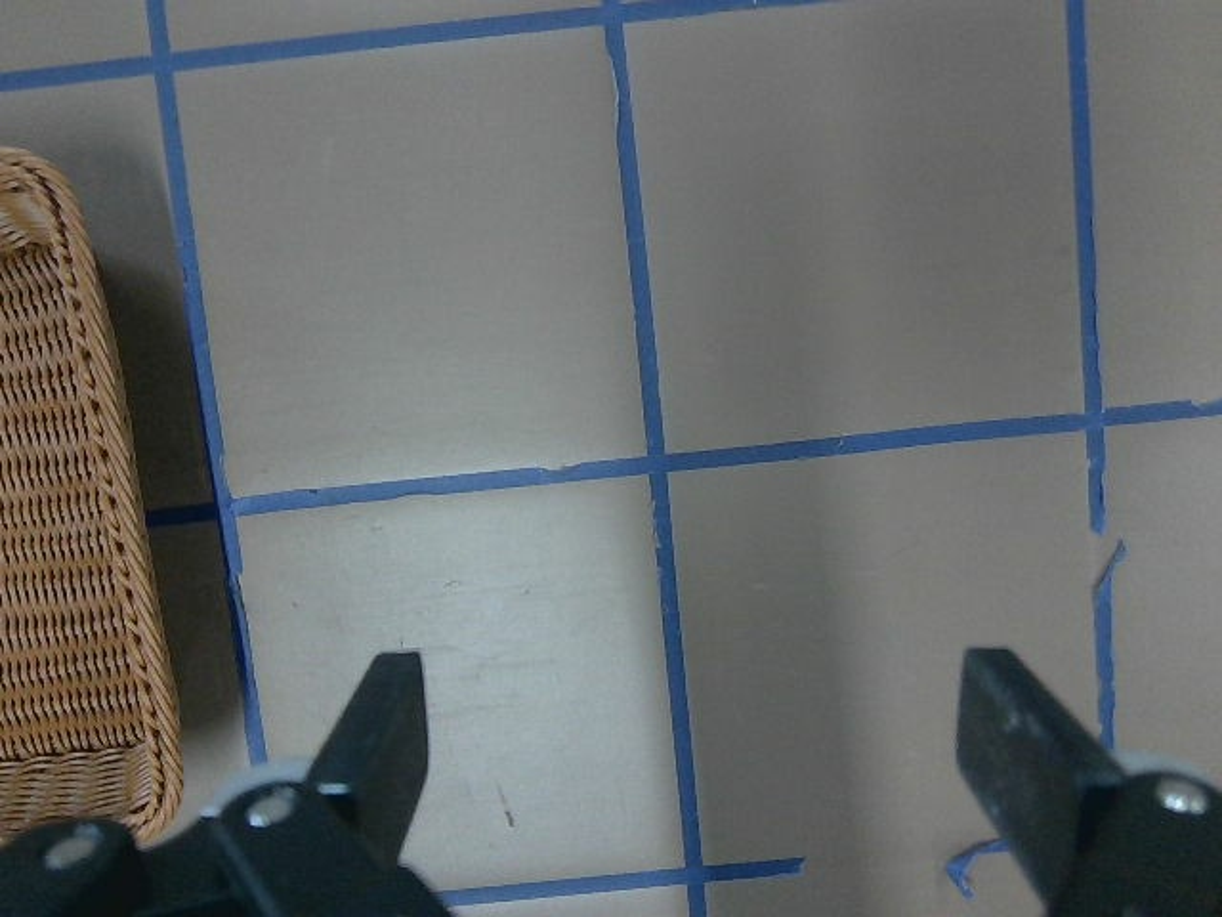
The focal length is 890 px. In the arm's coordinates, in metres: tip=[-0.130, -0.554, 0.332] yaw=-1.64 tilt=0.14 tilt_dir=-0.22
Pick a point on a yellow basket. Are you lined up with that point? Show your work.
Yellow basket: at (86, 679)
Going straight down, the gripper lands at: (649, 486)
Gap right in the picture ~ -0.300 m
Gap up in the picture ~ -0.097 m
Picture right, in the arm's axes = (cos(yaw), sin(yaw)) = (cos(-1.64), sin(-1.64)) = (-0.069, -0.998)
Picture up, in the arm's axes = (-sin(yaw), cos(yaw)) = (0.998, -0.069)
Move = gap right * picture right + gap up * picture up = -0.300 * (-0.069, -0.998) + (-0.097) * (0.998, -0.069) = (-0.076, 0.306) m
New position = tip + move = (-0.130, -0.554) + (-0.076, 0.306) = (-0.206, -0.248) m
Distance to move = sqrt((-0.076)**2 + 0.306**2) = 0.315 m
Lined up (within 0.02 m)? 0.315 >= 0.02, so no
